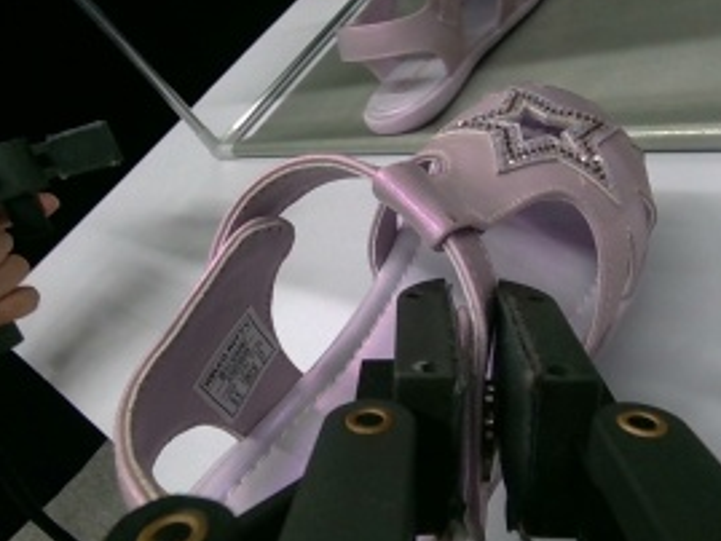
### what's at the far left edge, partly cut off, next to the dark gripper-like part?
a person's fingers

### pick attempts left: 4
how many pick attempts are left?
4 attempts

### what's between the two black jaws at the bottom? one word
strap

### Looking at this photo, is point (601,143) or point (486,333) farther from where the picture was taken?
point (601,143)

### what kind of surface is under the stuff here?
A smooth white tabletop.

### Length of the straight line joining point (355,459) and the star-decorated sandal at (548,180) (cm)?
9.0

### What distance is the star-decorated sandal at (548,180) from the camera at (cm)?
12.9

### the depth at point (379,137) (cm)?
34.9

